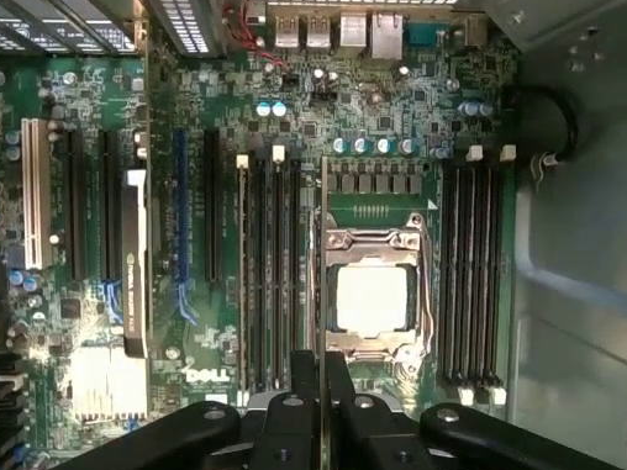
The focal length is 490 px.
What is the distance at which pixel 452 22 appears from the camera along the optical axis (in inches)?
10.96

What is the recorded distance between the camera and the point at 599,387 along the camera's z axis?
0.241m

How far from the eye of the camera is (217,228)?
0.287 metres

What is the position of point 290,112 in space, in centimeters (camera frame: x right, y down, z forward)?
(-1.4, -7.3, 28.9)

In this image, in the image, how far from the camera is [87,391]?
0.931ft

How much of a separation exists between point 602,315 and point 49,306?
0.299m

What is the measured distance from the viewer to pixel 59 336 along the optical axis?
285 millimetres

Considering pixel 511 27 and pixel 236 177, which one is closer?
pixel 511 27

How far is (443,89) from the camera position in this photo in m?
0.298

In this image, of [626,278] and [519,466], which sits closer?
[519,466]

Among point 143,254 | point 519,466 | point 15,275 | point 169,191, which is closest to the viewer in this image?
point 519,466

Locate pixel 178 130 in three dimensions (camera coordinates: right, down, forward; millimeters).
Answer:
(-77, -60, 269)

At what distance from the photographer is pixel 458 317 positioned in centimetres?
31.0

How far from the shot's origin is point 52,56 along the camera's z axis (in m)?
0.269

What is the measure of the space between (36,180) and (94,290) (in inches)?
2.87

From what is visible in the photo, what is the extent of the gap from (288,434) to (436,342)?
23.6 cm

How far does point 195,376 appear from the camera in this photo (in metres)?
0.299

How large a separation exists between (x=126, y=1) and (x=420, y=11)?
0.507 feet

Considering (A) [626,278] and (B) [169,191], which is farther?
(B) [169,191]

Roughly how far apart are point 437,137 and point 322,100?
0.245 feet

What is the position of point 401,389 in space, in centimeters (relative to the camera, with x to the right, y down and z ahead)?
(5.5, 9.7, 31.2)

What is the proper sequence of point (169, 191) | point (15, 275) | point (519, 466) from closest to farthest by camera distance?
1. point (519, 466)
2. point (169, 191)
3. point (15, 275)

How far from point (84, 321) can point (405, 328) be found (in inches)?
7.72
